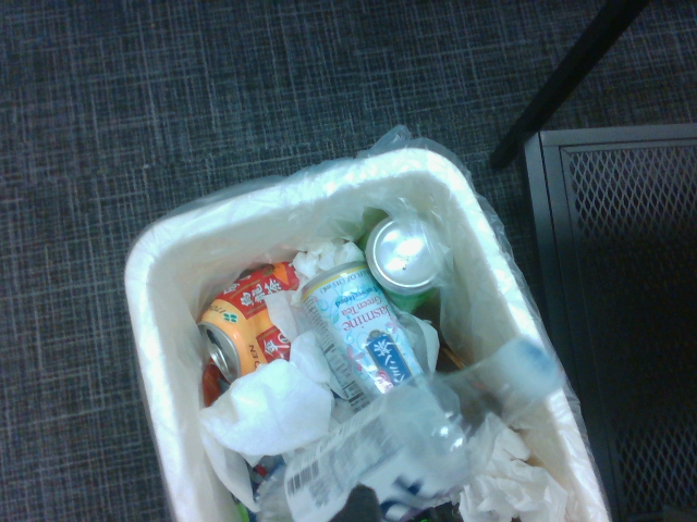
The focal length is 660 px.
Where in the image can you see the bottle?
(404,445)

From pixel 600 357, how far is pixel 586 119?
0.411 m

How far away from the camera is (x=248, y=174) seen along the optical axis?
1.004 meters

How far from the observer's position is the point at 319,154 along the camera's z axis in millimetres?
1015

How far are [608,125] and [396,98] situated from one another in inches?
13.70

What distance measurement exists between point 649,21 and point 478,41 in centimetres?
30.2

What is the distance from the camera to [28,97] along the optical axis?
1.022 meters

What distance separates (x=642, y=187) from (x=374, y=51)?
1.487 ft

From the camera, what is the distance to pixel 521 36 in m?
1.077

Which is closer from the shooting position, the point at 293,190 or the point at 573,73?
the point at 293,190

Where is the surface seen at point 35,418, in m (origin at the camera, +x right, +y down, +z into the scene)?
(-0.438, 0.229, 0.930)

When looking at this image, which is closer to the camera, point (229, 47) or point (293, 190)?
point (293, 190)

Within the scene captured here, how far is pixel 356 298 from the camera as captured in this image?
56.6 cm

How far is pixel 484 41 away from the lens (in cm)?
106.9

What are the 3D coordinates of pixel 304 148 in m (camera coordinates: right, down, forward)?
(-0.070, -0.164, 1.016)

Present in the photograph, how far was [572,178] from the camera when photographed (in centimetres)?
92.1

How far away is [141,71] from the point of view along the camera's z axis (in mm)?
1039
